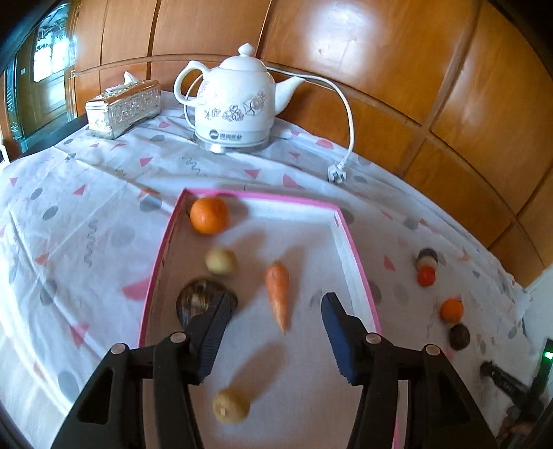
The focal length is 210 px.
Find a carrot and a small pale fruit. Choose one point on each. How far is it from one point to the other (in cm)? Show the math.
Carrot: at (277, 278), depth ≈ 18.0 cm
Small pale fruit: at (221, 261), depth ≈ 18.2 cm
Offset in the image plane ≈ 5.1 cm
Depth offset = 18.2 − 18.0 = 0.2 cm
Straight-line distance = √(offset in the image plane² + depth offset²) = √(5.1² + 0.2²) = 5.1 cm
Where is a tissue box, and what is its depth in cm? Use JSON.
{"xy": [120, 108], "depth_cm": 28.8}
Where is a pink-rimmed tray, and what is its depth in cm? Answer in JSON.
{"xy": [304, 404], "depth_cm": 13.0}
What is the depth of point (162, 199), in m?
0.237
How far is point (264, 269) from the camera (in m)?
0.204
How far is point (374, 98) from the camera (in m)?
0.315
